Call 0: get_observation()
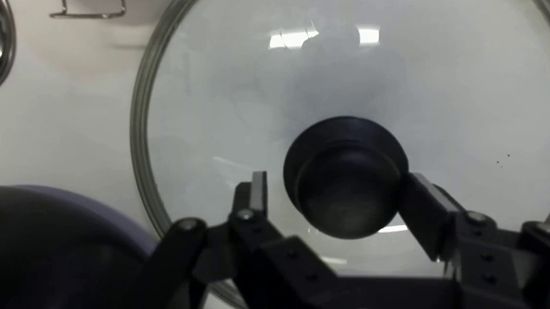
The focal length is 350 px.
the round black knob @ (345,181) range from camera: 166 millimetres
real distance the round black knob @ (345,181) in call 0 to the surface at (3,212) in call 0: 186 millimetres
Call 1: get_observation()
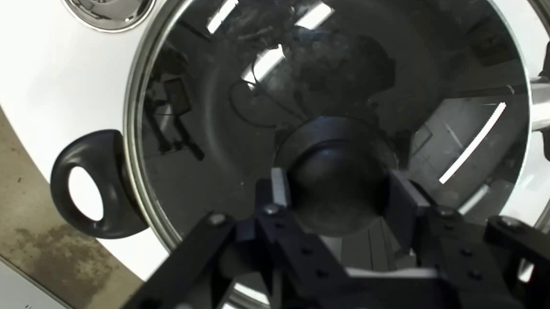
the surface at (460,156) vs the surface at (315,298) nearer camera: the surface at (315,298)
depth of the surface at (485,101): 206 millimetres
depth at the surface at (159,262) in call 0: 97 millimetres
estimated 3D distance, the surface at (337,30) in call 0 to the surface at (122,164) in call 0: 164 millimetres
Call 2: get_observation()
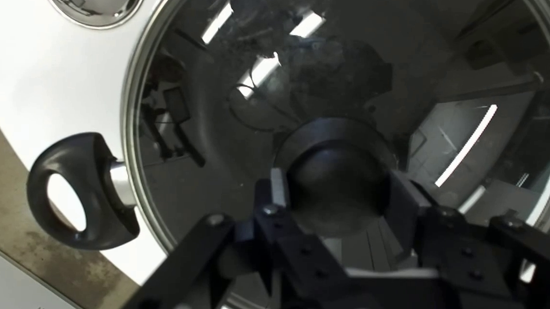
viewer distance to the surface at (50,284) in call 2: 1476 millimetres
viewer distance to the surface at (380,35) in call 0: 193 millimetres
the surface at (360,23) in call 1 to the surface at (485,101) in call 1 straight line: 85 millimetres
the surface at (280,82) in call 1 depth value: 216 millimetres
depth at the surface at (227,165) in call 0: 228 millimetres
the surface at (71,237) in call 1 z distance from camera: 1395 millimetres
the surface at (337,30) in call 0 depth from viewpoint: 195 millimetres
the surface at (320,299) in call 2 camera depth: 79 millimetres
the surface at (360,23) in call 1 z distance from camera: 204 millimetres
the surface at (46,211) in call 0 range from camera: 207 millimetres
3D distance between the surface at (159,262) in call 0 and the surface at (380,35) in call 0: 162 millimetres
